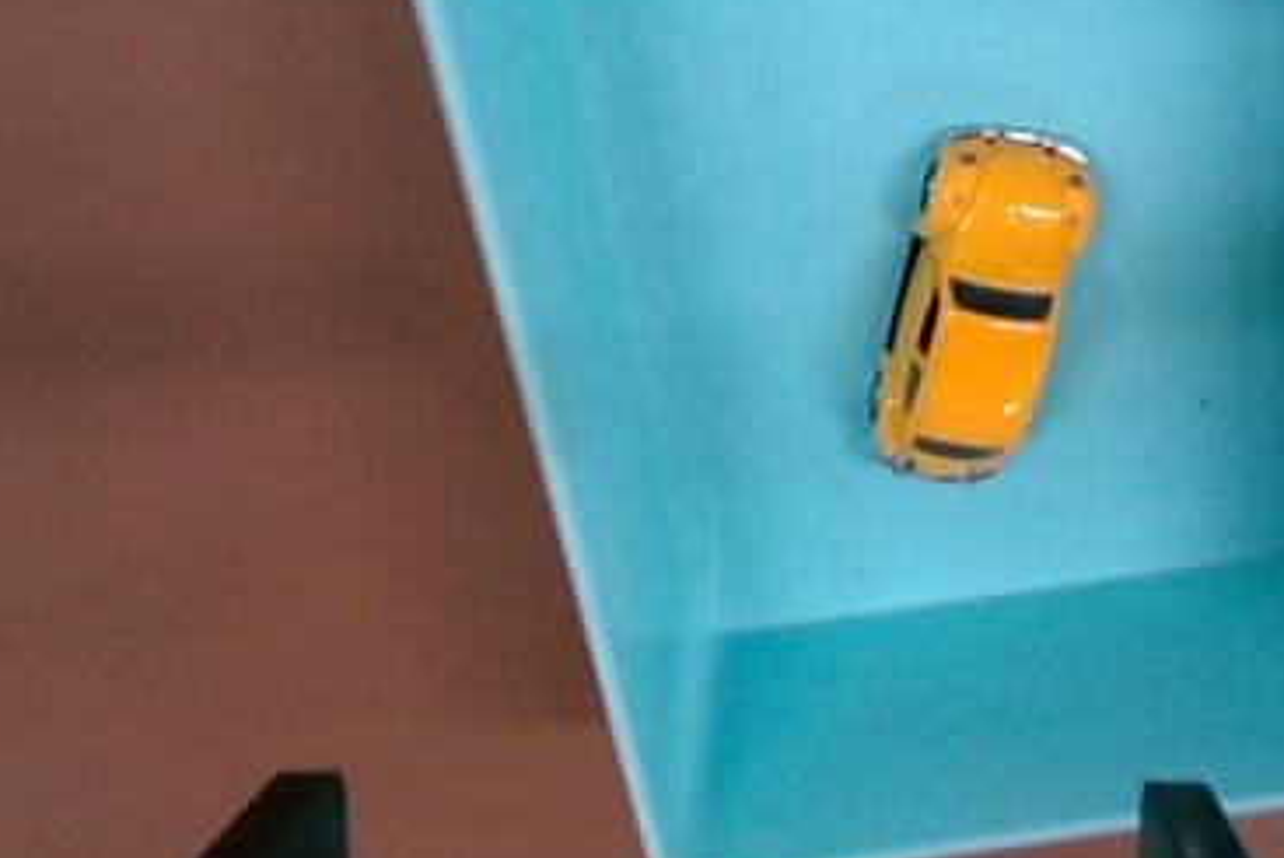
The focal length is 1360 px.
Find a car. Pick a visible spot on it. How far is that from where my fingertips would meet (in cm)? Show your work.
Where the fingertips would meet: at (755, 814), depth ≈ 16.4 cm
Car: at (1012, 194), depth ≈ 37.6 cm
Ahead = object depth − fingertip depth = 37.6 − 16.4 = 21.2 cm
Right of the fingertips ≈ 5.7 cm
Down from the fingertips ≈ -9.5 cm
Total distance = √(ahead² + right² + down²) = √(21.2² + 5.7² + (-9.5)²) = 23.9 cm
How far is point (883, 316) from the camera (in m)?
0.415
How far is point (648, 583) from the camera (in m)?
0.387
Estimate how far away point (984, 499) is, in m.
0.445
